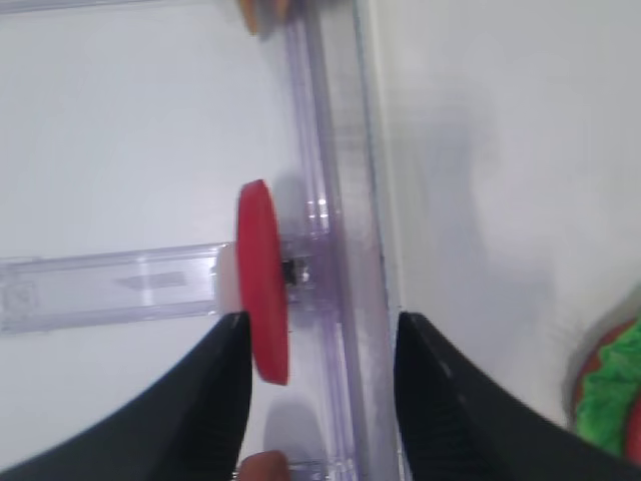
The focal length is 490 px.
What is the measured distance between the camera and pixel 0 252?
0.240 metres

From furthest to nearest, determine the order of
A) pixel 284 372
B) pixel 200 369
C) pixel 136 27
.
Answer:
1. pixel 136 27
2. pixel 284 372
3. pixel 200 369

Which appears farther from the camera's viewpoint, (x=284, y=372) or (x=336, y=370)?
(x=336, y=370)

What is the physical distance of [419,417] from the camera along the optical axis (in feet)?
0.319

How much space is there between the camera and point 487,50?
0.767 ft

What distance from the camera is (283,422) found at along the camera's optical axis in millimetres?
248

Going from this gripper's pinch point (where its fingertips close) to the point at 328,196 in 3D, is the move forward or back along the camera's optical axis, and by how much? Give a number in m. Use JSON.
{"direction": "forward", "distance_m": 0.117}

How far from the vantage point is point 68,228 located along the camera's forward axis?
0.786ft

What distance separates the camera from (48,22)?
23.4cm

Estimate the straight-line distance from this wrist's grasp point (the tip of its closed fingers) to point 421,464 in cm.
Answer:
3.6

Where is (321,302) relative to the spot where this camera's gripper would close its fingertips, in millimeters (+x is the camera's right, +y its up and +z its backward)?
(-1, -13, -121)

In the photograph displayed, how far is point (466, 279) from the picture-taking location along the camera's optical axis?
9.51 inches

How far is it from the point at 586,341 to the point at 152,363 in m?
0.214

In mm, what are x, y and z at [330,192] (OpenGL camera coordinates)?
(4, 12, -238)

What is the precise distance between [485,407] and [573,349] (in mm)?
197

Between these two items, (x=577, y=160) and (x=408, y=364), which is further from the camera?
(x=577, y=160)

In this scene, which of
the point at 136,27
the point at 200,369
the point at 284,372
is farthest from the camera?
the point at 136,27

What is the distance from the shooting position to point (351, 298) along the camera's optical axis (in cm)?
24.1

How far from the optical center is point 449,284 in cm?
24.2

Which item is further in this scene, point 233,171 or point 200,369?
point 233,171

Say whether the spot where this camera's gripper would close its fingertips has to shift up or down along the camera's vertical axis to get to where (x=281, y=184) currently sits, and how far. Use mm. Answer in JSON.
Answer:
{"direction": "up", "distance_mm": 44}

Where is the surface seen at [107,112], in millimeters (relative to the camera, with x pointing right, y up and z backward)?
(-102, 50, -236)

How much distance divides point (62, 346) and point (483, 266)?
21.0cm

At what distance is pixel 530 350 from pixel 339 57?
0.170m

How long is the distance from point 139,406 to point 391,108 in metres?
0.190

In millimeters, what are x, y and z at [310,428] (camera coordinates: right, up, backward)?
(-5, -106, -249)

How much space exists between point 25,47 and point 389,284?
0.207 meters
